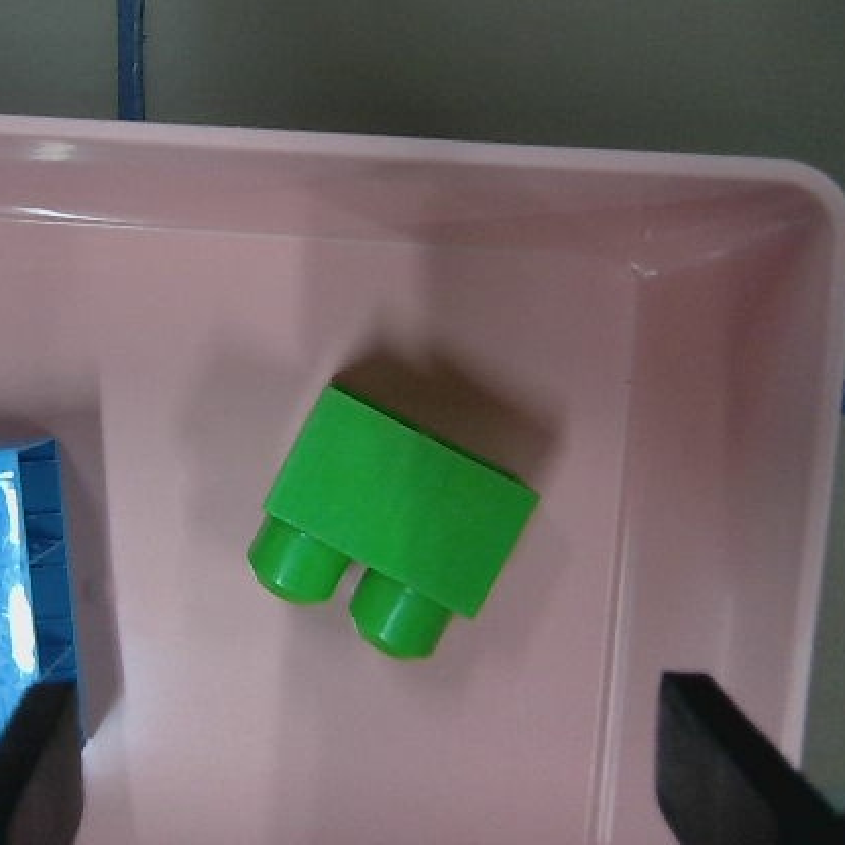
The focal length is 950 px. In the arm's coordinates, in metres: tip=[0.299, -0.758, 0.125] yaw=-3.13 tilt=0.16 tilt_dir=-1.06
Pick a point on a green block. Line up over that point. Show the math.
Green block: at (373, 493)
Where the gripper would land: (366, 581)
Error right in the picture ≈ 0.003 m
Error up in the picture ≈ 0.024 m
Picture right, in the arm's axes = (cos(yaw), sin(yaw)) = (cos(-3.13), sin(-3.13)) = (-1.000, -0.012)
Picture up, in the arm's axes = (-sin(yaw), cos(yaw)) = (0.012, -1.000)
Move = error right × picture right + error up × picture up = 0.003 × (-1.000, -0.012) + 0.024 × (0.012, -1.000) = (-0.003, -0.024) m
Target = tip + move = (0.299, -0.758) + (-0.003, -0.024) = (0.296, -0.782) m
Length of the move = √((-0.003)² + (-0.024)²) = 0.024 m
Lined up already (within 0.02 m)? 0.024 ≥ 0.02, so no
